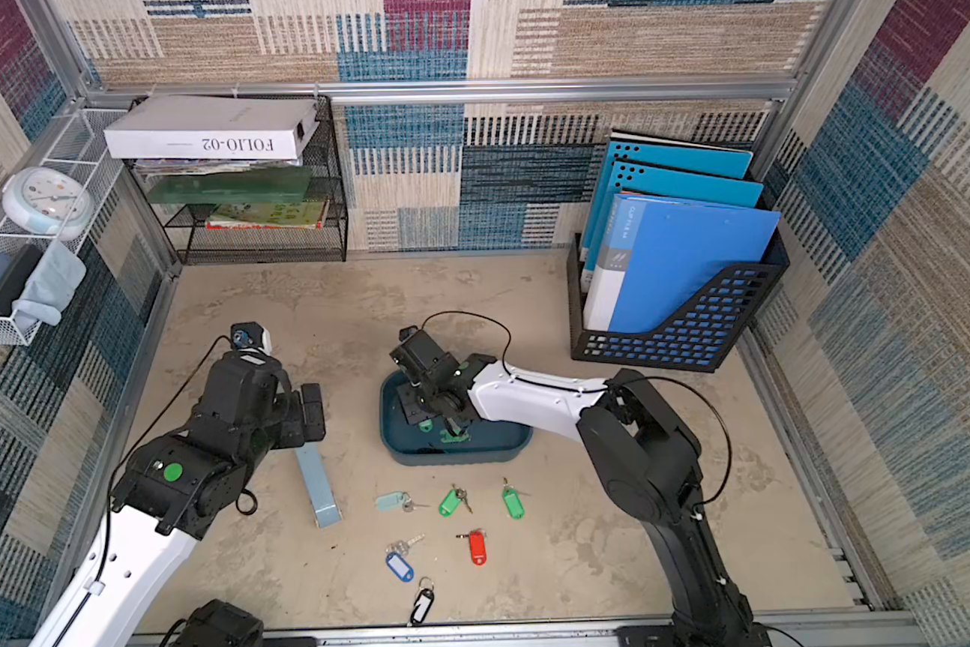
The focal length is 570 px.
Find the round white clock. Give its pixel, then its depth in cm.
(47, 200), 76.3 cm
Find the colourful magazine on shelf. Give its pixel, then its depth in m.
(273, 214), 1.022 m
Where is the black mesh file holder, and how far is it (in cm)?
(696, 337), 97.4 cm
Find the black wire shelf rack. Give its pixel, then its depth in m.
(211, 211), 1.033 m
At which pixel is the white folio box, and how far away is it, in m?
(232, 125), 0.832 m
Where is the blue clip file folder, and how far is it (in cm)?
(660, 253), 89.1 cm
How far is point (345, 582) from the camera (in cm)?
82.1
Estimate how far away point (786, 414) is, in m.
1.033
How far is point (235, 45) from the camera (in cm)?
90.4
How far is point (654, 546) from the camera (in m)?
0.623
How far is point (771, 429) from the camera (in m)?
0.979
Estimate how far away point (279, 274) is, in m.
1.206
